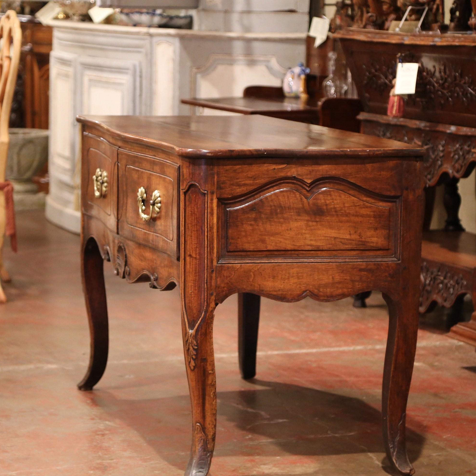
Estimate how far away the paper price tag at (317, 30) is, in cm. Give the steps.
Endpoints: (324, 16), (315, 47)
True size ≈ 17.8 cm
Size in pixels = sqrt((324 - 315)^2 + (47 - 16)^2) = 32 px
Focal length ≈ 1040 px
Distance = focal length * true size / size in pixels = 1040 * 17.8 / 32 = 578.5 cm
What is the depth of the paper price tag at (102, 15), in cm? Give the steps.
Endpoints: (87, 12), (114, 12)
True size ≈ 15.9 cm
Size in pixels = 114 - 87 = 27 px
Distance = focal length * true size / size in pixels = 1040 * 15.9 / 27 = 612.4 cm
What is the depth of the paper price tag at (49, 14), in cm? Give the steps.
Endpoints: (57, 3), (40, 22)
True size ≈ 18.7 cm
Size in pixels = sqrt((57 - 40)^2 + (22 - 3)^2) = 25 px
Distance = focal length * true size / size in pixels = 1040 * 18.7 / 25 = 777.9 cm
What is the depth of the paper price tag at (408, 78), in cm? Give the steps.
Endpoints: (408, 62), (405, 94)
True size ≈ 12.7 cm
Size in pixels = sqrt((408 - 405)^2 + (94 - 62)^2) = 32 px
Distance = focal length * true size / size in pixels = 1040 * 12.7 / 32 = 412.8 cm
